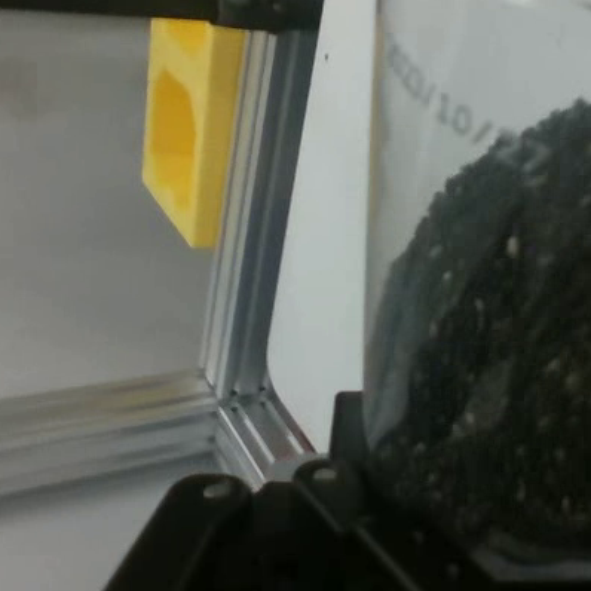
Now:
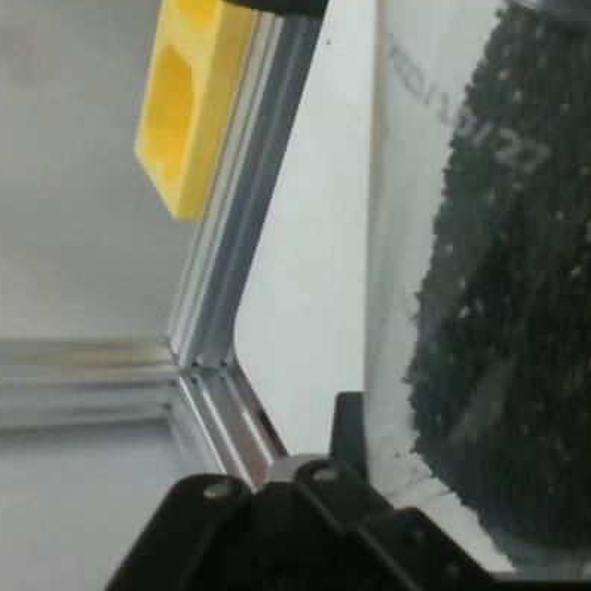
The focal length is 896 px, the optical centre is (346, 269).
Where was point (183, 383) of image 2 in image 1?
[223, 414]
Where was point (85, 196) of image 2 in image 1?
[100, 231]
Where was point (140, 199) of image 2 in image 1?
[156, 226]
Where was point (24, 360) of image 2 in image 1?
[59, 410]
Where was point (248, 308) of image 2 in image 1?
[278, 335]
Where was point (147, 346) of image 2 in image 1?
[183, 381]
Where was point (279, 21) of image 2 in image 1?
[273, 39]
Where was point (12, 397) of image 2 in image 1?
[52, 450]
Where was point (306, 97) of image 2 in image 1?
[310, 115]
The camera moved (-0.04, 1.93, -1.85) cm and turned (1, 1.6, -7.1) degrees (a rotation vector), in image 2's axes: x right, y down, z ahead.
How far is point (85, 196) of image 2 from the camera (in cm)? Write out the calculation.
In image 1: (100, 231)
Lens distortion: small
Corrected for the turn = (100, 231) rotated by (-1, -1.6, 7.1) degrees = (79, 214)
Disparity in y = 214 - 196 = 18 px
Pixels from centre = 214 - 269 = -55 px
Depth = (focal length * move down - pixels from centre * move ahead) / disparity = (896 * 1.93 - (-55) * (-1.85)) / 18 = (1729.28 - 101.75) / 18 = 1627.53 / 18 = 90.4 cm
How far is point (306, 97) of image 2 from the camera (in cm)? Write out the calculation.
In image 1: (310, 115)
Lens distortion: small
Corrected for the turn = (310, 115) rotated by (-1, -1.6, 7.1) degrees = (303, 126)
Disparity in y = 126 - 97 = 29 px
Pixels from centre = 126 - 269 = -143 px
Depth = (focal length * move down - pixels from centre * move ahead) / disparity = (896 * 1.93 - (-143) * (-1.85)) / 29 = (1729.28 - 264.55) / 29 = 1464.73 / 29 = 50.5 cm
